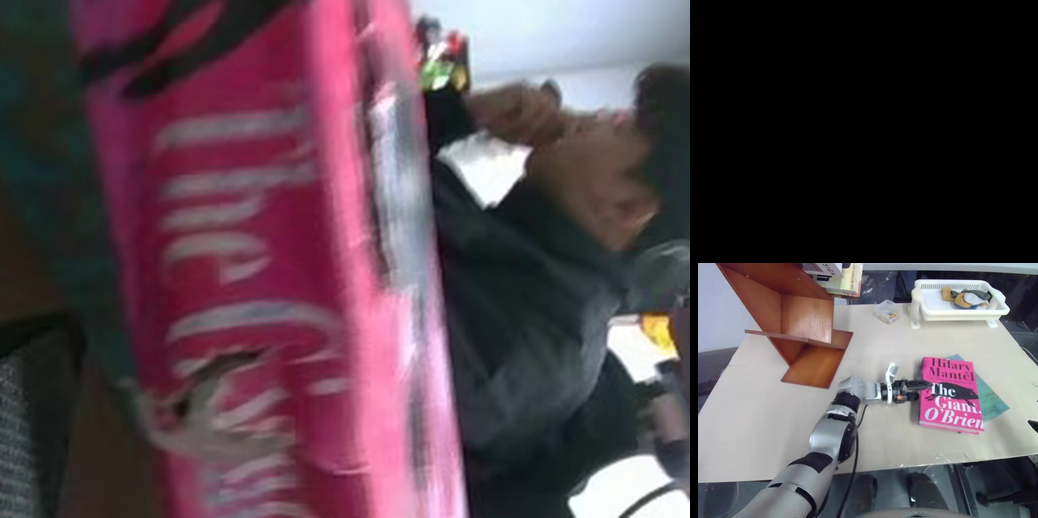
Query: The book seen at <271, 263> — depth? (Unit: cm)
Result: 8.1cm
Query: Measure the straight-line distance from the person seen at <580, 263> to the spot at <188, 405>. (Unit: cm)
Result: 91.0cm
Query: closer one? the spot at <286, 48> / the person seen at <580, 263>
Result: the spot at <286, 48>
